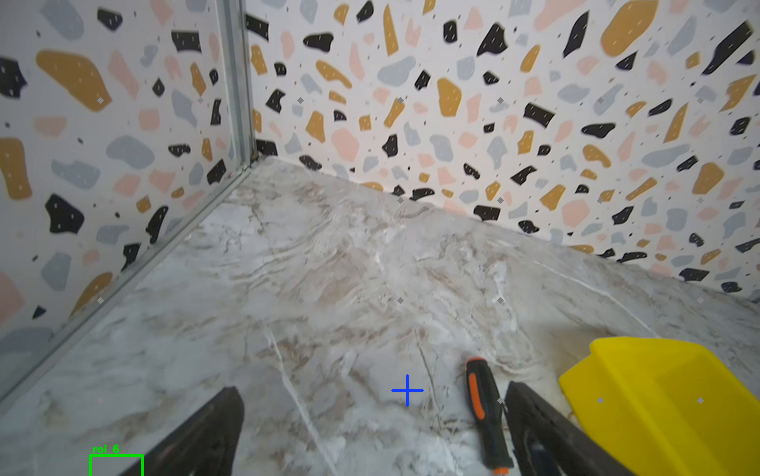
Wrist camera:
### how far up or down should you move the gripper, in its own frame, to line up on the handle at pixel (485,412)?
Down 16.7cm

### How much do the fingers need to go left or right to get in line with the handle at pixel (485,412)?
Right 11.2cm

